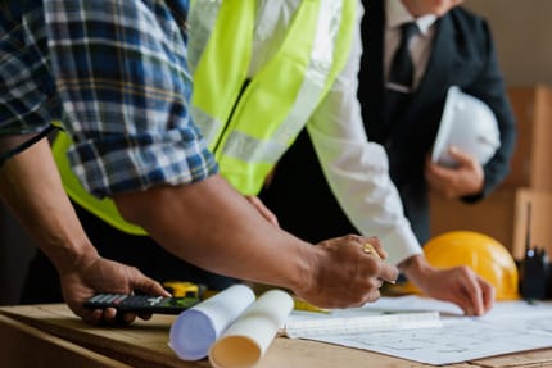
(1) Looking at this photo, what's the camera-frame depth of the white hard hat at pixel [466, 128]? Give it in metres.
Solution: 3.88 m
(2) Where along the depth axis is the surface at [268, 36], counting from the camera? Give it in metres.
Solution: 2.75 m
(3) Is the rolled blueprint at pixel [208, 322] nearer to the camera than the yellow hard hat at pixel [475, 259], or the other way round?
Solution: the rolled blueprint
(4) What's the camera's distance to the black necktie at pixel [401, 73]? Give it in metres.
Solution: 3.78 m
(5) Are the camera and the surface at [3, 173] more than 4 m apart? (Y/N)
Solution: N
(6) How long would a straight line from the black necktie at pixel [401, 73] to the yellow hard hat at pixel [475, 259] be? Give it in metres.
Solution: 0.79 m
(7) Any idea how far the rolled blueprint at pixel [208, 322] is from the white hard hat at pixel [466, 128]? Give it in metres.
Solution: 1.85 m
